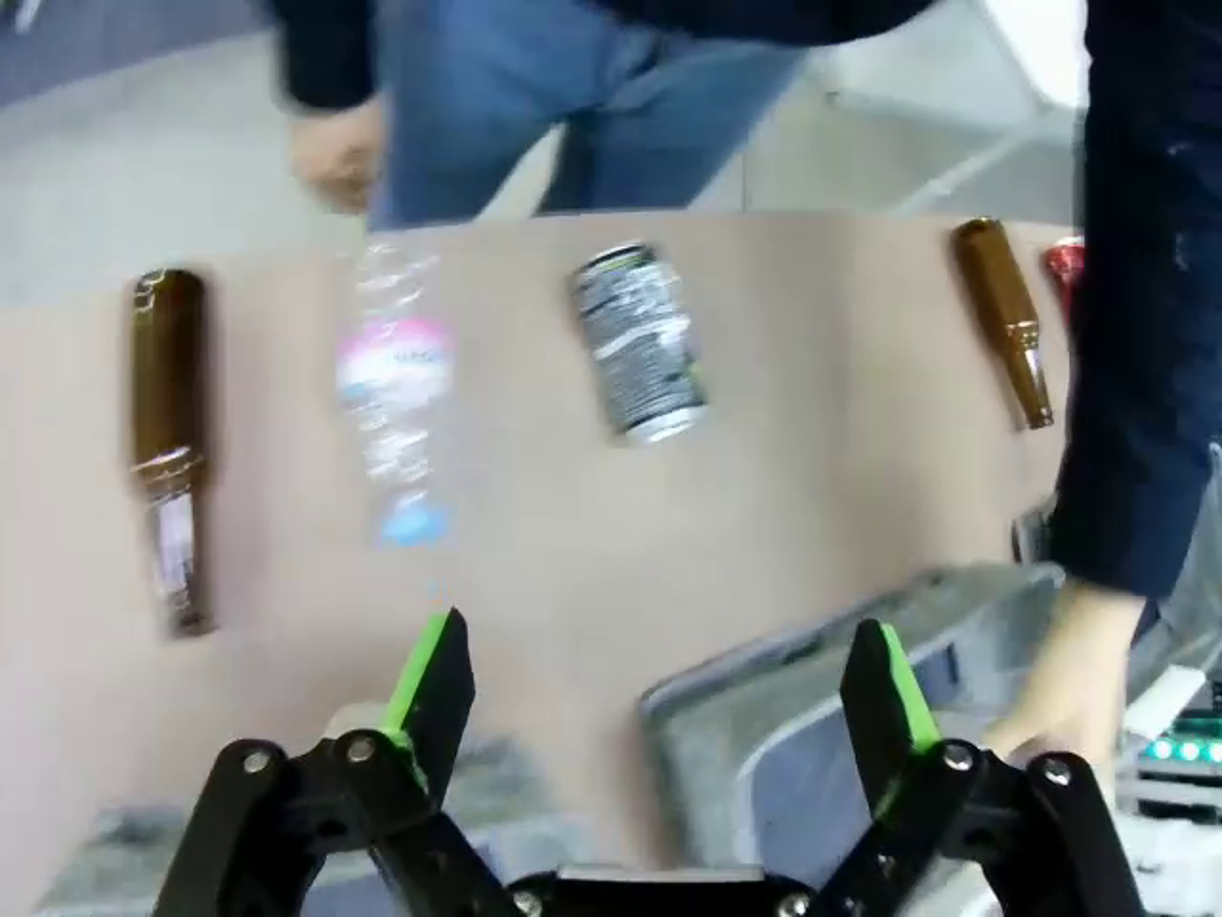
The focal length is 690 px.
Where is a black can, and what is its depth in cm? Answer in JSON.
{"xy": [640, 342], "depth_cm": 39.4}
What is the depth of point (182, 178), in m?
1.04
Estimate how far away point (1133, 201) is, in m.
0.24
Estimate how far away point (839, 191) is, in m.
1.67
